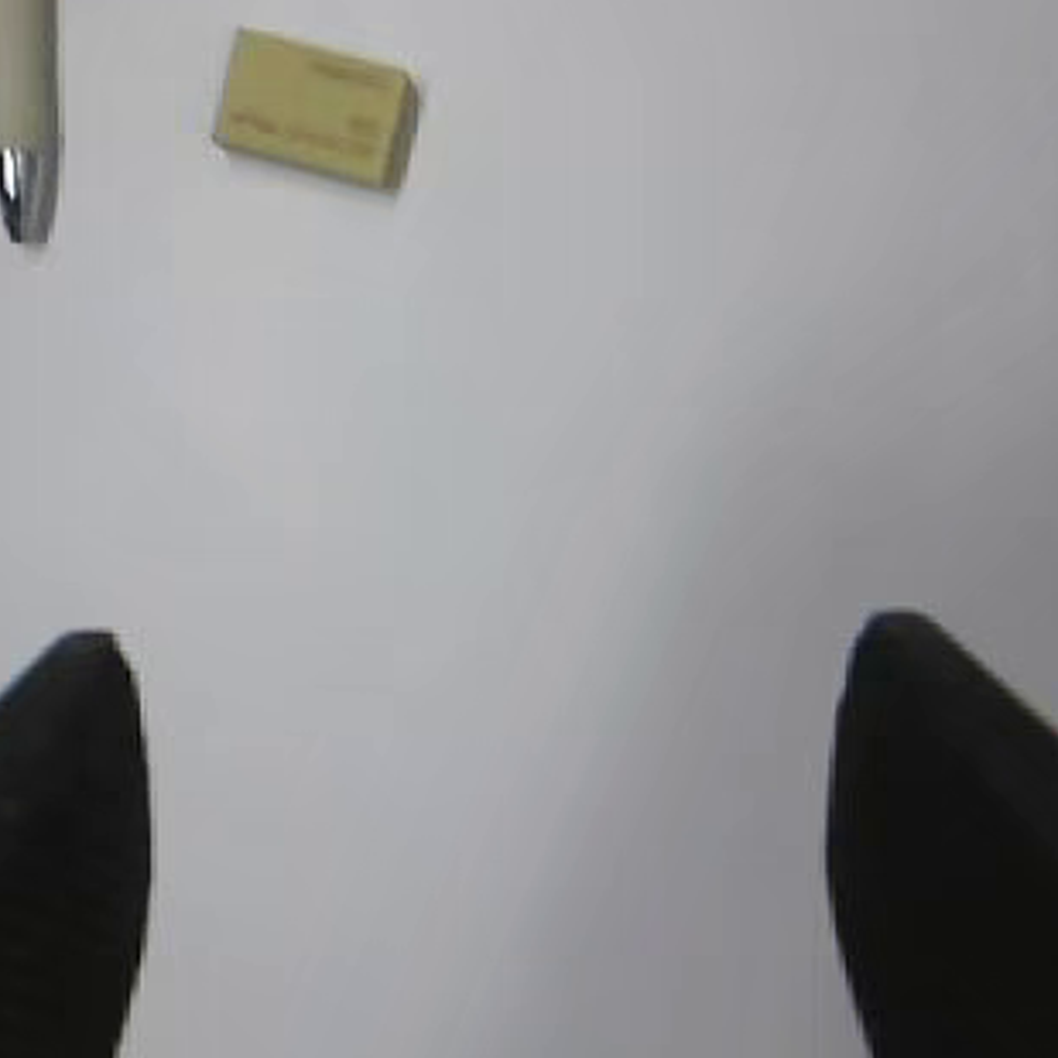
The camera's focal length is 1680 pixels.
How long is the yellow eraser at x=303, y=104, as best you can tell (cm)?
3.3 centimeters

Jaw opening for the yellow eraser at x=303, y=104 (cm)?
2.1 centimeters

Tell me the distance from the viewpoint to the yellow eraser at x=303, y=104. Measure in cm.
29.7 centimeters

